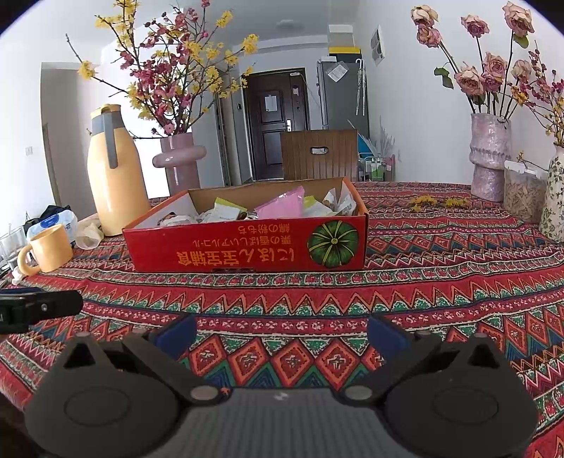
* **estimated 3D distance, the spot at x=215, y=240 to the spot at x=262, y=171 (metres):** 4.71
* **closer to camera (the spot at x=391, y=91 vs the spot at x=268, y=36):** spot at x=391, y=91
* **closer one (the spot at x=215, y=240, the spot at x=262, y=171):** spot at x=215, y=240
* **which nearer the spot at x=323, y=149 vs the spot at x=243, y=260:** spot at x=243, y=260
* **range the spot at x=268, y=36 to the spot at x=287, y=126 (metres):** 1.74
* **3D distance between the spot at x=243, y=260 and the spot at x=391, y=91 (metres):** 2.08
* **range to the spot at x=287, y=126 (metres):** 4.39
